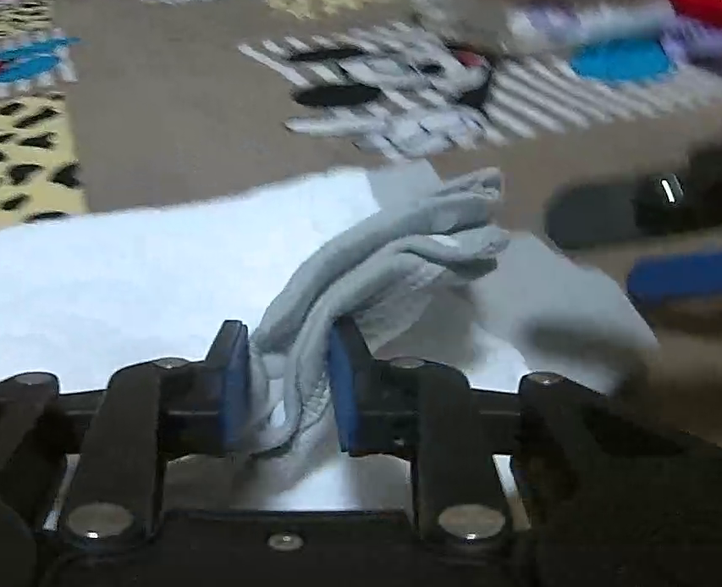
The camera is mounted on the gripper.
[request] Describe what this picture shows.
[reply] A black gripper with blue pads has its jaws around folded grey fabric, with white material beneath it and a brown surface with colourful cartoon-like prints behind.
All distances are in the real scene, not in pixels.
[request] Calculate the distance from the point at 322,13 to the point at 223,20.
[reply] about 115mm
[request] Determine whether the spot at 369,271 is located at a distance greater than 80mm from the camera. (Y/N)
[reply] Y
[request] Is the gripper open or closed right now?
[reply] The gripper is partly open, with its jaws on either side of some folded fabric.
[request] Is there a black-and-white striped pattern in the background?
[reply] Yes, there are black-and-white striped areas in the background.
